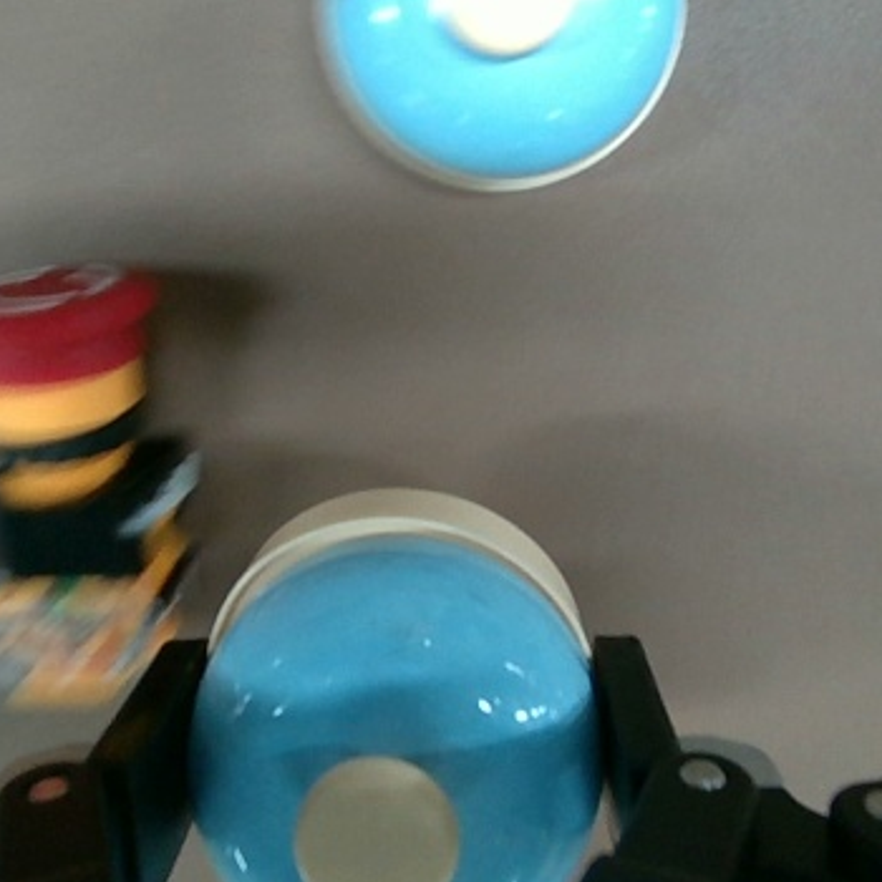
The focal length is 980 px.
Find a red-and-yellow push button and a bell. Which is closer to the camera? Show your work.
Red-and-yellow push button: pixel (59, 475), depth ≈ 17.4 cm
Bell: pixel (401, 684), depth ≈ 12.2 cm
Comparison: 12.2 < 17.4
Closer: bell
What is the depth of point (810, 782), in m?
0.21
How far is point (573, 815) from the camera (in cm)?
12.8
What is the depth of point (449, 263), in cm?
19.0
